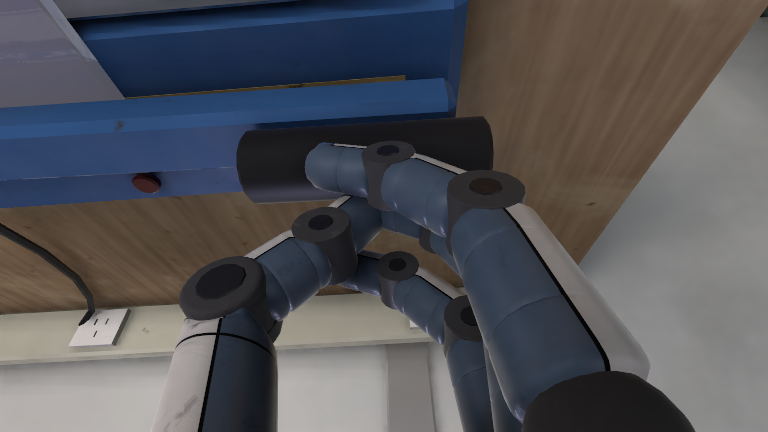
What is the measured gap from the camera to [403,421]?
420 mm

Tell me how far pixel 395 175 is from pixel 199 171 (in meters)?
0.177

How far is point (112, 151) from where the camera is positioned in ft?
0.523

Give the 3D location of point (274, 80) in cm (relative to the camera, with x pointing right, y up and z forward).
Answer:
(-5.6, 6.9, 17.3)

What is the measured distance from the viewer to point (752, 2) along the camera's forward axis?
206 millimetres

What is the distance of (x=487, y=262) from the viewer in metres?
0.061

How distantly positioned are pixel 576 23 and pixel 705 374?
0.492 meters

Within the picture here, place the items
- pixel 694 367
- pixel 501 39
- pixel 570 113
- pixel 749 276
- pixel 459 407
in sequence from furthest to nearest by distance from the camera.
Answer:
pixel 749 276
pixel 694 367
pixel 570 113
pixel 501 39
pixel 459 407

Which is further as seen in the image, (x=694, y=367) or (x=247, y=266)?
(x=694, y=367)

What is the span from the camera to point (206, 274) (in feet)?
0.301

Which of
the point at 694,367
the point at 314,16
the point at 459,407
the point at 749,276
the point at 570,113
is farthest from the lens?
the point at 749,276

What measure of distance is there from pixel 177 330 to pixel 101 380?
0.142m

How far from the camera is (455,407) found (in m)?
0.433

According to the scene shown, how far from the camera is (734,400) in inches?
16.43

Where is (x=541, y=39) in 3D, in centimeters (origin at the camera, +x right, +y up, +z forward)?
(10.2, 11.4, 22.0)

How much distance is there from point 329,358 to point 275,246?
1.407ft

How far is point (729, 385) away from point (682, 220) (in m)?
0.273

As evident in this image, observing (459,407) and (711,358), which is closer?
(459,407)

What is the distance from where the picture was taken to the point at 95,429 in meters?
0.445

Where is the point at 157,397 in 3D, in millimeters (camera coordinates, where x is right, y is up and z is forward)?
(-310, -249, 464)

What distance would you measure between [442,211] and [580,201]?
1.069 feet

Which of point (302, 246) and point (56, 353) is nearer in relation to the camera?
point (302, 246)

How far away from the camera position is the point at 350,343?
452 millimetres
